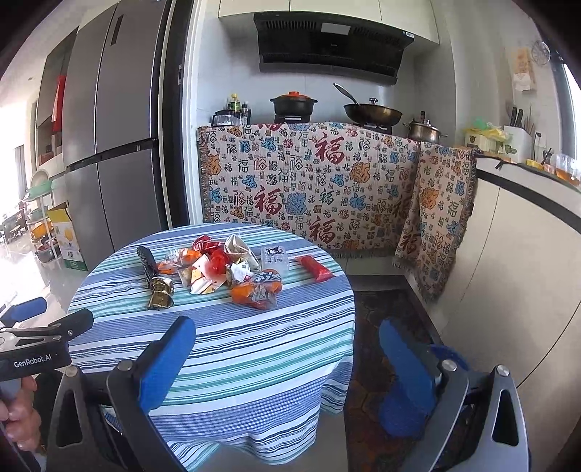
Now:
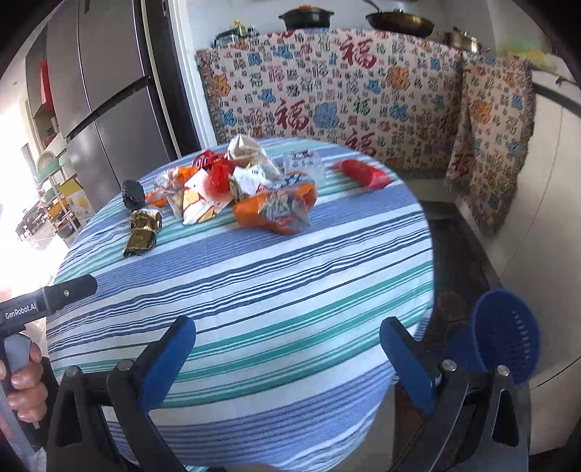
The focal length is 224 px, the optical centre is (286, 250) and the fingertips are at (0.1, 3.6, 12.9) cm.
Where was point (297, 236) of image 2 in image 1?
[269, 311]
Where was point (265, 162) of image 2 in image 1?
[250, 258]
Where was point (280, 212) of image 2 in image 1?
[260, 298]
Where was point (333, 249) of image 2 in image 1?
[290, 320]
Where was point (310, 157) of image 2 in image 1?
[280, 254]
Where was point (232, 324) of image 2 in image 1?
[231, 358]
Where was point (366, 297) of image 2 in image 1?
[307, 347]
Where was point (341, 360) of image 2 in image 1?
[293, 377]
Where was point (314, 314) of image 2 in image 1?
[277, 354]
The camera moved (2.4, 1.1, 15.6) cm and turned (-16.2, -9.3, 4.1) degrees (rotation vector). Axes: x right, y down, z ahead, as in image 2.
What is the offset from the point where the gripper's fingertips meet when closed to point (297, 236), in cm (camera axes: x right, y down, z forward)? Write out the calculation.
In image 1: (269, 311)
Lens distortion: too large to triangulate
Estimated depth ≈ 24.0 cm
Right of the camera = (x - centre x) × depth / focal length = (297 - 286) × 24.0 / 224 = 1.2 cm
Down from the camera = (y - centre y) × depth / focal length = (236 - 250) × 24.0 / 224 = -1.5 cm
Offset = (right, down, depth) - fingertips = (1.2, -1.5, 24.0) - (0.1, 3.6, 12.9) = (1.1, -5.1, 11.1) cm
Between the fingers? no
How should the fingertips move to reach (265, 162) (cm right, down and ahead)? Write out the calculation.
In image 1: (250, 258)
Lens distortion: too large to triangulate
Estimated depth ≈ 28.3 cm
Right of the camera ≈ -2.8 cm
Down from the camera ≈ -11.7 cm
Offset = (right, down, depth) - fingertips = (-2.8, -11.7, 28.3) - (0.1, 3.6, 12.9) = (-2.9, -15.3, 15.4) cm
Between the fingers? no
